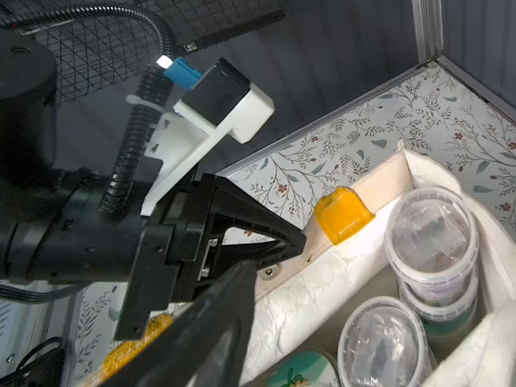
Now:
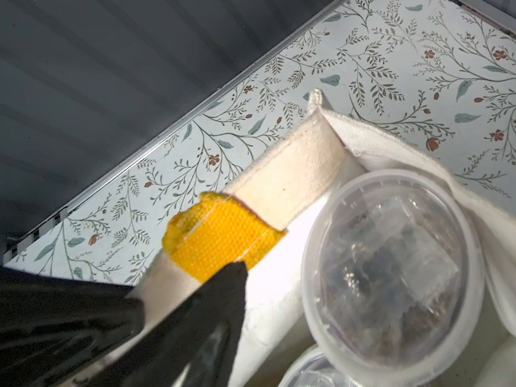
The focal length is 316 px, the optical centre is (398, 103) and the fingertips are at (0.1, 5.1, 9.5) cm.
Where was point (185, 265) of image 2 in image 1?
[322, 224]
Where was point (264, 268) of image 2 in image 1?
[362, 234]
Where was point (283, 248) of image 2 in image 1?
[373, 224]
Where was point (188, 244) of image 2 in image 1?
[326, 213]
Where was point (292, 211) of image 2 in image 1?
[380, 204]
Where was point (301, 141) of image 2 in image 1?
[392, 164]
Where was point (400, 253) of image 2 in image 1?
[436, 229]
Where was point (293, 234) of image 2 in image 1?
[378, 217]
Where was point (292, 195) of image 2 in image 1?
[382, 194]
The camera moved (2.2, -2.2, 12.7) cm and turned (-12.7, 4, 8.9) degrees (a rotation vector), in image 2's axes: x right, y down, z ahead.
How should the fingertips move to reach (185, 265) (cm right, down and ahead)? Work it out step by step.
Match in image 1: (322, 224)
Lens distortion: small
With the camera's turn undone = (322, 224) rotated by (12.7, -4, -8.9) degrees = (317, 162)
Disparity in x = 317 - 185 = 132 px
Pixels from centre = 317 - 398 = -81 px
Depth = (focal length * move right - pixels from centre * move ahead) / disparity = (316 * 2.2 - (-81) * 12.7) / 132 = (695.2 - (-1028.7)) / 132 = 1723.9 / 132 = 13.1 cm
Right of the camera ≈ -8.9 cm
Down from the camera ≈ 6.2 cm
From the fingertips = (right, down, depth) - fingertips = (-8.9, 6.2, 13.1) - (0.1, 5.1, 9.5) = (-9.0, 1.1, 3.6) cm
Would closing now pinch that exact spot? no
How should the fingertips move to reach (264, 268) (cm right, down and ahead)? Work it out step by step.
Match in image 1: (362, 234)
Lens distortion: small
With the camera's turn undone = (362, 234) rotated by (12.7, -4, -8.9) degrees = (357, 164)
Disparity in y = 164 - 268 = -104 px
Pixels from centre = 164 - 103 = 61 px
Depth = (focal length * move down - pixels from centre * move ahead) / disparity = (316 * (-2.2) - 61 * 12.7) / (-104) = (-695.2 - 774.7) / (-104) = -1469.9 / (-104) = 14.1 cm
Right of the camera ≈ -6.0 cm
Down from the camera ≈ 6.9 cm
From the fingertips = (right, down, depth) - fingertips = (-6.0, 6.9, 14.1) - (0.1, 5.1, 9.5) = (-6.1, 1.8, 4.6) cm
Would closing now pinch that exact spot? no
